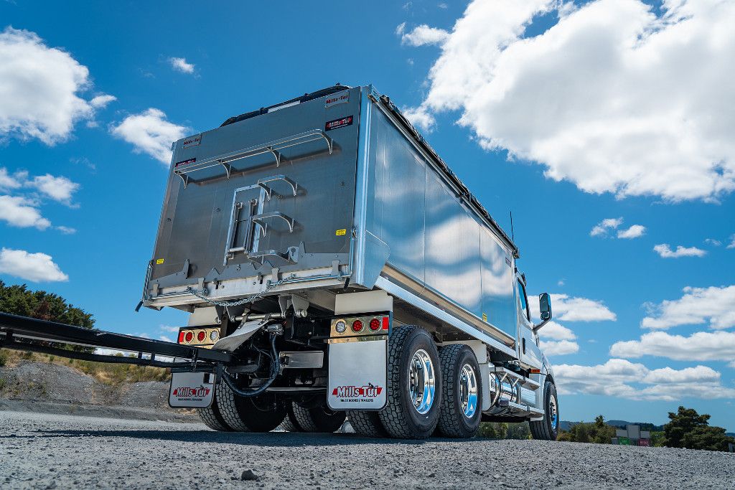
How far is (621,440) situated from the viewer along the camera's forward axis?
83.6ft

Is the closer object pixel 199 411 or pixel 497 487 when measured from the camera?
pixel 497 487

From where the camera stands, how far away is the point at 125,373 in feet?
55.9

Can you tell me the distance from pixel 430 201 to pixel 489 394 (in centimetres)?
346

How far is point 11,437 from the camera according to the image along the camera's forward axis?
420 cm

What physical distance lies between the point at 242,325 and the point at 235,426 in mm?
1719

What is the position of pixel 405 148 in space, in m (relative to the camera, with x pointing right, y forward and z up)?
(0.48, 6.61, 1.20)

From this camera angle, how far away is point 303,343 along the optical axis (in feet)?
20.0

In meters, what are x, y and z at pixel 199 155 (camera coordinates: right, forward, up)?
(-2.12, 6.70, 1.13)

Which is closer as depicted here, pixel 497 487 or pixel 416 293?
pixel 497 487

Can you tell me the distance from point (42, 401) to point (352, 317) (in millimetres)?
10286

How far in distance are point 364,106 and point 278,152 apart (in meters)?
1.11

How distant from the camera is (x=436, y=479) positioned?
3098 millimetres

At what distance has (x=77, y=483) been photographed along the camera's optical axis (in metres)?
2.43

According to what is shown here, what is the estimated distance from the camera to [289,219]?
5672 mm

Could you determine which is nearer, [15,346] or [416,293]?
[15,346]

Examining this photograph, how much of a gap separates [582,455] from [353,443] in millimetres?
2258

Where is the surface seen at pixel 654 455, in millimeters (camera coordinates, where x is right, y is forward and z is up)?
(3132, 5793, -2297)

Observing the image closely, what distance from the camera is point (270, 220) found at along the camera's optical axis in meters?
5.83

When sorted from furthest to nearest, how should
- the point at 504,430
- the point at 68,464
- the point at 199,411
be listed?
the point at 504,430 > the point at 199,411 > the point at 68,464

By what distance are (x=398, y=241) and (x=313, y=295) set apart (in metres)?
1.17

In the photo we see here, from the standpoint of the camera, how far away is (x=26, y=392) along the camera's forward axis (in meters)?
13.2

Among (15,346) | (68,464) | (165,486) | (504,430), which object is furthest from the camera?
(504,430)
